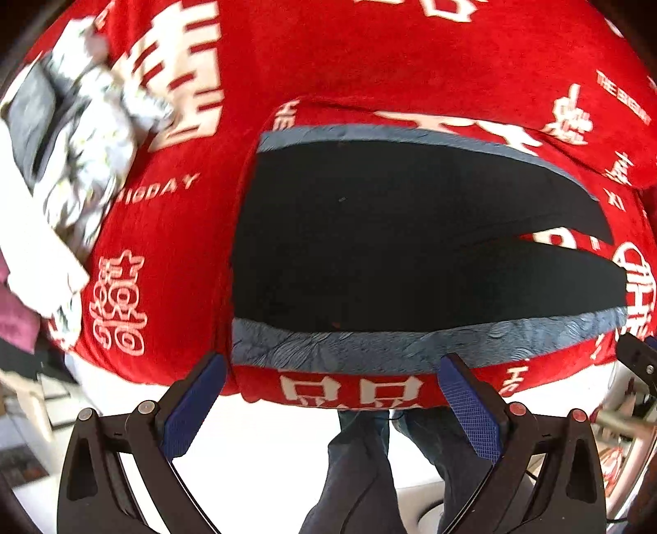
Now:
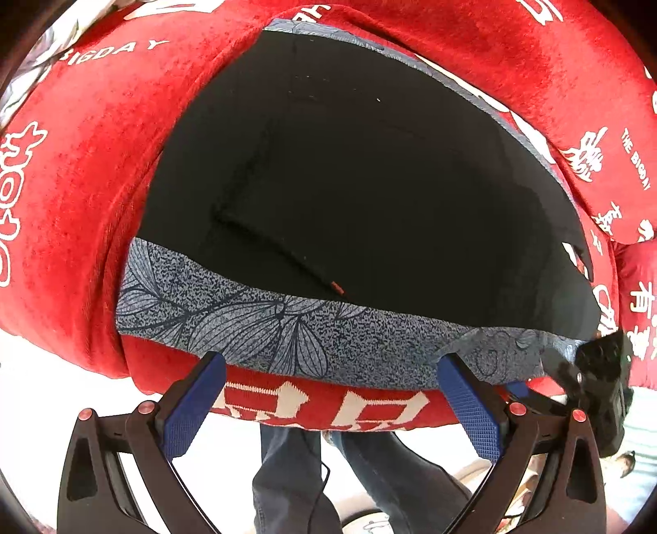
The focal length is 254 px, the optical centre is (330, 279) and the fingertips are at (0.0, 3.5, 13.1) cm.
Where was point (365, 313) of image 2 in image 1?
[352, 335]
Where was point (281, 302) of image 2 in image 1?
[310, 337]
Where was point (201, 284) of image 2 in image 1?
[272, 334]
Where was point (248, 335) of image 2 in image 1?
[297, 355]
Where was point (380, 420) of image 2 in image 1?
[392, 397]
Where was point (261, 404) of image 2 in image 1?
[316, 392]
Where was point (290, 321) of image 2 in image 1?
[315, 345]
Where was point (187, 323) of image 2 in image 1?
[269, 354]
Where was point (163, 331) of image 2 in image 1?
[257, 359]
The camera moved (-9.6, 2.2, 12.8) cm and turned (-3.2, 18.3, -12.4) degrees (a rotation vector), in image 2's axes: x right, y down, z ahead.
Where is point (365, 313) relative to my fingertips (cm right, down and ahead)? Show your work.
Same point in image 1: (352, 335)
Lens distortion: small
Without the rotation = (352, 335) rotated by (3.2, -18.3, 12.4) degrees = (259, 316)
Shift in x = 259 - 365 = -106 px
Pixels from centre = 259 - 330 = -71 px
Depth = (focal length * move right - pixels from centre * move ahead) / shift = (254 * (-9.6) - (-71) * 12.8) / (-106) = (-2438.4 - (-908.8)) / (-106) = -1529.6 / (-106) = 14.4 cm
Right of the camera = (x - centre x) * depth / focal length = (365 - 330) * 14.4 / 254 = 2.0 cm
Down from the camera = (y - centre y) * depth / focal length = (313 - 279) * 14.4 / 254 = 1.9 cm
From the fingertips = (right, down, depth) - fingertips = (2.0, 1.9, 14.4) - (0.0, 3.5, 13.1) = (2.0, -1.6, 1.3) cm
Would the fingertips close on that exact spot? no
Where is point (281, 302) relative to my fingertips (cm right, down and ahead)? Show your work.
Same point in image 1: (310, 337)
Lens distortion: small
Without the rotation = (310, 337) rotated by (3.2, -18.3, 12.4) degrees = (213, 311)
Shift in x = 213 - 281 = -68 px
Pixels from centre = 213 - 330 = -117 px
Depth = (focal length * move right - pixels from centre * move ahead) / shift = (254 * (-9.6) - (-117) * 12.8) / (-68) = (-2438.4 - (-1497.6)) / (-68) = -940.8 / (-68) = 13.8 cm
Right of the camera = (x - centre x) * depth / focal length = (281 - 330) * 13.8 / 254 = -2.7 cm
Down from the camera = (y - centre y) * depth / focal length = (302 - 279) * 13.8 / 254 = 1.2 cm
From the fingertips = (right, down, depth) - fingertips = (-2.7, 1.2, 13.8) - (0.0, 3.5, 13.1) = (-2.7, -2.3, 0.7) cm
Would the fingertips close on that exact spot? no
